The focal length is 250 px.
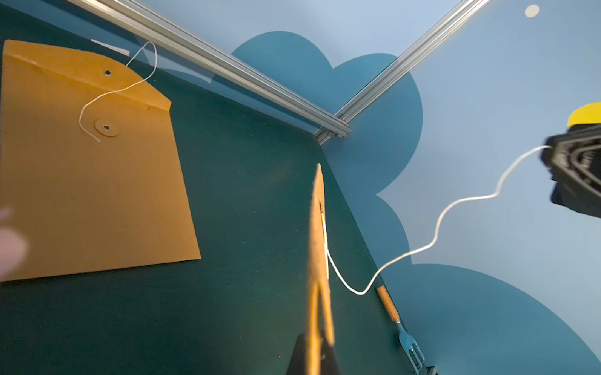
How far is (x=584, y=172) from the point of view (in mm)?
147

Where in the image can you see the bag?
(317,222)

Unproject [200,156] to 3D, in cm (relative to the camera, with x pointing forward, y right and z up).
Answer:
(40.8, -15.6, 4.4)

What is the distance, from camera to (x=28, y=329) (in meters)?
0.20

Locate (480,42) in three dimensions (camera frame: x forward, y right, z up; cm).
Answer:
(60.1, 43.7, 32.9)

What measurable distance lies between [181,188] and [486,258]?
663mm

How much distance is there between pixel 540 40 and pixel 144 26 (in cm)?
76.7

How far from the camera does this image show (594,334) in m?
0.47

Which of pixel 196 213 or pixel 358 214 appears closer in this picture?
pixel 196 213

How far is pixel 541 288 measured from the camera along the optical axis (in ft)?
1.69

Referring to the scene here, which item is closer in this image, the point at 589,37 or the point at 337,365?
the point at 337,365

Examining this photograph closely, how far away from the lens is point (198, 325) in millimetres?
285

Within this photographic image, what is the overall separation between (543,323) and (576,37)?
0.57 m

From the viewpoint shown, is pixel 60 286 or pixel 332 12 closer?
pixel 60 286

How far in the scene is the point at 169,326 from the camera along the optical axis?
0.27 metres

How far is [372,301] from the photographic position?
582mm

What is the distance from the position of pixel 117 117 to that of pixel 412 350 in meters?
0.70

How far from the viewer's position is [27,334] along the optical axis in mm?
197
